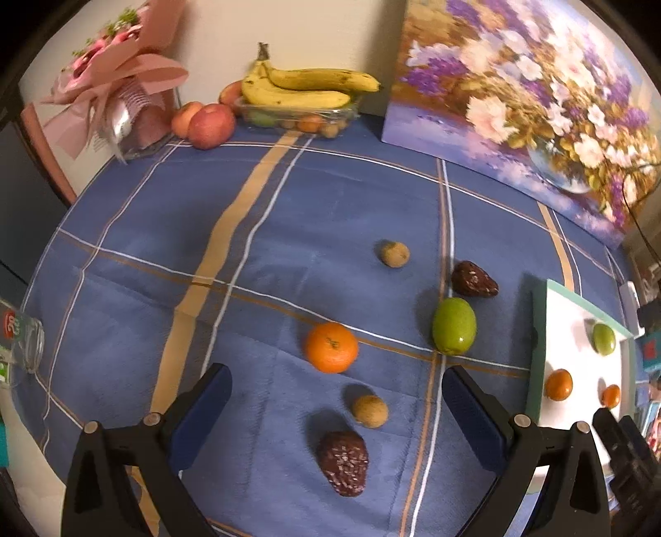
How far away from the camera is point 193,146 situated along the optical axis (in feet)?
1.042

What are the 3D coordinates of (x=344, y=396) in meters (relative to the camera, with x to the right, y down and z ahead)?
(0.008, 0.083, 0.185)

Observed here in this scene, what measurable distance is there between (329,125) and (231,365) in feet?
1.095

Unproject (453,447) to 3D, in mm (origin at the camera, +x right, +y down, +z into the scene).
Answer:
(102, 134, 168)

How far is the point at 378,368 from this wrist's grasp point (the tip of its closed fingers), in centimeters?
8.0

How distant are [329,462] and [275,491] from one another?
0.059 m

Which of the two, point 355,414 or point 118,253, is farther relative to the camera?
point 118,253

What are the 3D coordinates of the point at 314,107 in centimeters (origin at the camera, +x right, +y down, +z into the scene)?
(-2.8, -25.4, 28.3)

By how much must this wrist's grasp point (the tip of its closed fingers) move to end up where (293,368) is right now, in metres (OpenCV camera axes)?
(-0.032, 0.027, 0.061)

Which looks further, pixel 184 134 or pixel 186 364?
pixel 184 134

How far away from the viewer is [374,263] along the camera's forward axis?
23.7 cm

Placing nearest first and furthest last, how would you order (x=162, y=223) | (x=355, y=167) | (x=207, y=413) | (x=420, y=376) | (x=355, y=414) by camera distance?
(x=207, y=413) → (x=355, y=414) → (x=420, y=376) → (x=162, y=223) → (x=355, y=167)

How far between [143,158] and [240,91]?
210mm

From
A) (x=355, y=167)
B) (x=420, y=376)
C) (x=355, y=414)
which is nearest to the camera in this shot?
(x=355, y=414)

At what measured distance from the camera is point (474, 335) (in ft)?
0.604

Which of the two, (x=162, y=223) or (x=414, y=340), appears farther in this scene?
(x=162, y=223)

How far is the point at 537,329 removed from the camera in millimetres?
205

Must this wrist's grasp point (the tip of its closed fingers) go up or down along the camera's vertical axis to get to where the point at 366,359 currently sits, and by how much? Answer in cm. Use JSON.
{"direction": "down", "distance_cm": 2.2}

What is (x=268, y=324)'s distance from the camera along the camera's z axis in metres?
0.206

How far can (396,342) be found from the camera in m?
0.206

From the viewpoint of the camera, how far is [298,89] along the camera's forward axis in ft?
0.962

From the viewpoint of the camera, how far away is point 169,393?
17.2cm

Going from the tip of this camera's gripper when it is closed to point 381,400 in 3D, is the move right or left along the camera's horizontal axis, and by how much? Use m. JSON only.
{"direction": "right", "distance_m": 0.035}

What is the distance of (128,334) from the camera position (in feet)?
0.616

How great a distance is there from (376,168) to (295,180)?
0.107 metres

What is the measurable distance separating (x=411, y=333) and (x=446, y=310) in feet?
0.121

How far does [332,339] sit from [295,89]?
0.367 metres
